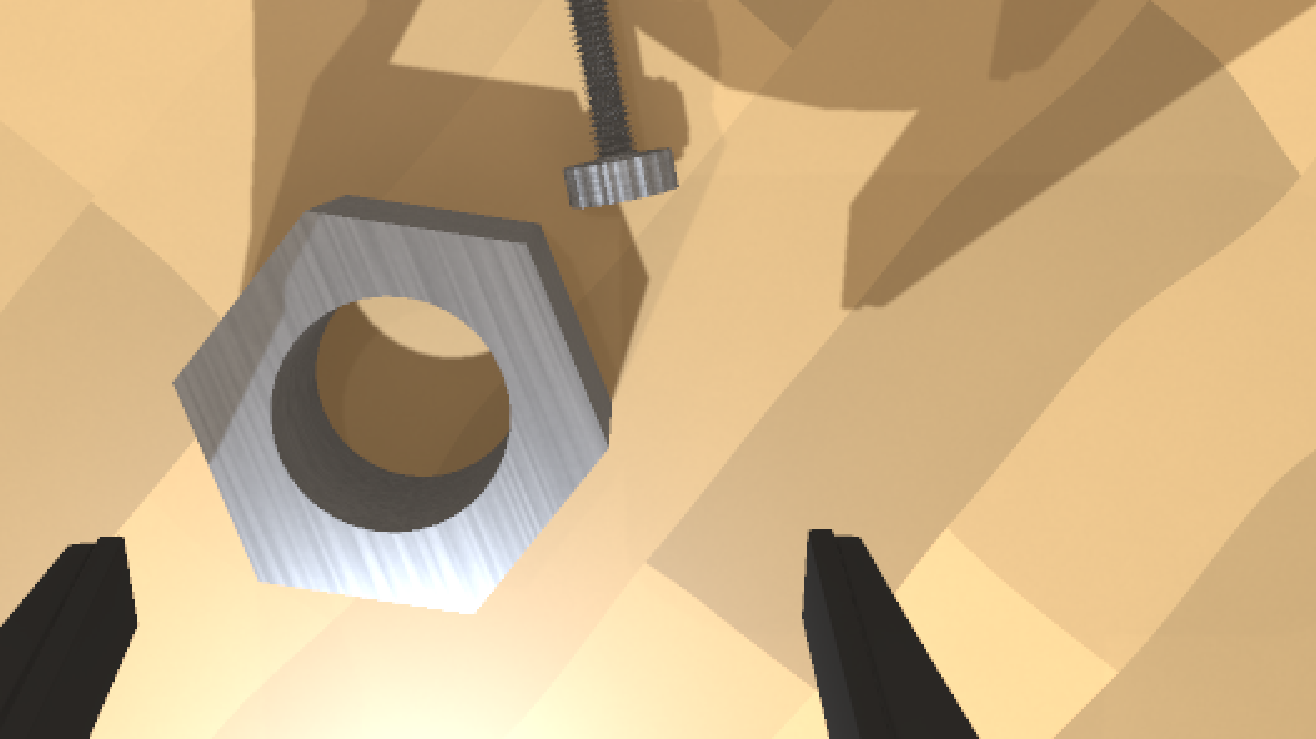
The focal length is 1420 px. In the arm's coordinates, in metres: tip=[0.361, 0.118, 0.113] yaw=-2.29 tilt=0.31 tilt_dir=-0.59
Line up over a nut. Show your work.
Nut: pixel (360, 505)
Spot straight below the gripper: (487, 522)
Gap right in the image ≈ -0.014 m
Gap up in the image ≈ 0.000 m
Image right, in the arm's axes = (cos(yaw), sin(yaw)) = (cos(-2.29), sin(-2.29)) = (-0.659, -0.752)
Image up, in the arm's axes = (-sin(yaw), cos(yaw)) = (0.752, -0.659)
Move = gap right × image right + gap up × image up = -0.014 × (-0.659, -0.752) + 0.000 × (0.752, -0.659) = (0.009, 0.011) m
Goal = tip + move = (0.361, 0.118) + (0.009, 0.011) = (0.370, 0.129) m
Distance to move = √(0.009² + 0.011²) = 0.014 m
Lined up before the move (within 0.02 m)? 0.014 < 0.02, so yes
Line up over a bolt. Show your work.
Bolt: pixel (605, 113)
Spot straight below the gripper: (487, 522)
Gap right in the image ≈ 0.012 m
Gap up in the image ≈ 0.041 m
Image right, in the arm's axes = (cos(yaw), sin(yaw)) = (cos(-2.29), sin(-2.29)) = (-0.659, -0.752)
Image up, in the arm's axes = (-sin(yaw), cos(yaw)) = (0.752, -0.659)
Move = gap right × image right + gap up × image up = 0.012 × (-0.659, -0.752) + 0.041 × (0.752, -0.659) = (0.023, -0.036) m
Goal = tip + move = (0.361, 0.118) + (0.023, -0.036) = (0.384, 0.082) m
Distance to move = √(0.023² + (-0.036)²) = 0.043 m
Lined up before the move (within 0.02 m)? 0.043 ≥ 0.02, so no
